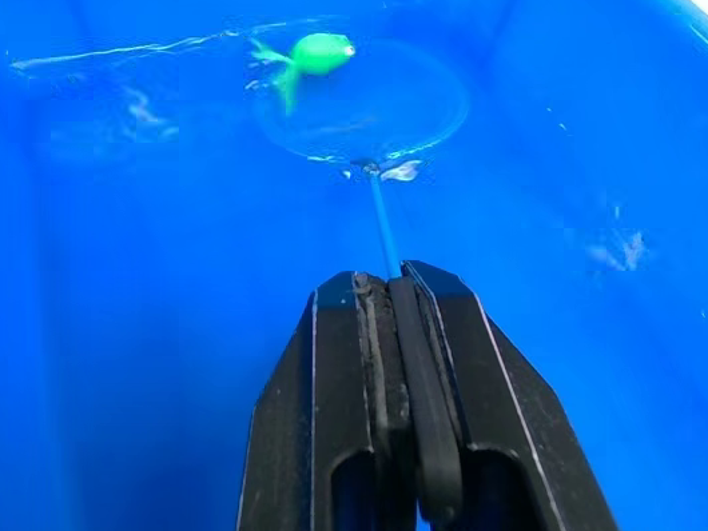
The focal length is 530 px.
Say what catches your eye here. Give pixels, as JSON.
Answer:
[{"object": "net", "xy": [365, 103]}]

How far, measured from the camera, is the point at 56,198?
0.535 feet

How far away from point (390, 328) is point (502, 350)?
1.5 centimetres

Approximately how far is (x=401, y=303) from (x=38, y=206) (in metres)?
0.138

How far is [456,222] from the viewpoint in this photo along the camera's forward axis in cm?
17.4

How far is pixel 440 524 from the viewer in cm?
6.0

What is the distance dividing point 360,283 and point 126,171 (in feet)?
0.401

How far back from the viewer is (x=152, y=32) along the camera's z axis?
0.616 ft

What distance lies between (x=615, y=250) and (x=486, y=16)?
104 millimetres

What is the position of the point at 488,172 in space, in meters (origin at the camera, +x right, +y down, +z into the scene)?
(0.047, -0.033, 0.184)

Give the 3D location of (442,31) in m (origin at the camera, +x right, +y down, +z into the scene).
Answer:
(0.036, -0.095, 0.208)

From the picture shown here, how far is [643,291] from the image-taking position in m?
0.169

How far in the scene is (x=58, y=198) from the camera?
0.536 feet

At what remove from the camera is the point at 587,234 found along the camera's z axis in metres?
0.178

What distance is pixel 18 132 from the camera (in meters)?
0.170
